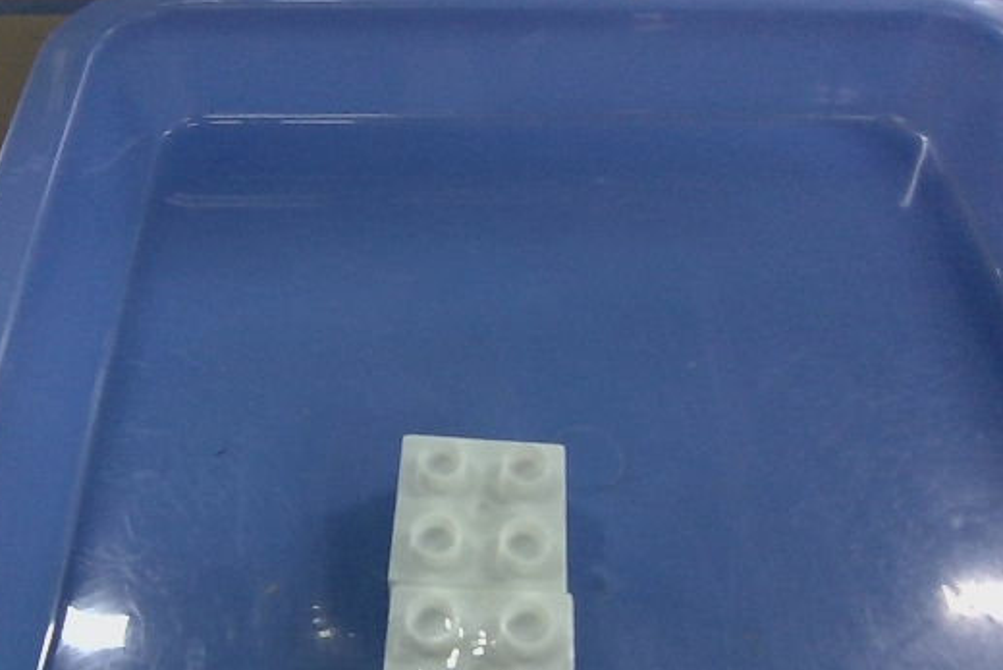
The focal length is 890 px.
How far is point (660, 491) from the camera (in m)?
0.190
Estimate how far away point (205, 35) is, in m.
0.242
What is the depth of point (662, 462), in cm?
19.4
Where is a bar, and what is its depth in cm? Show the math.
Location: (481, 607)
Opposite edges: (388, 615), (573, 628)
Size in the image = √((573 − 388)² + (628 − 615)²) = 185 px
True size ≈ 3.1 cm
Depth = focal length × true size / size in the image = 890 × 3.1 / 185 = 14.9 cm
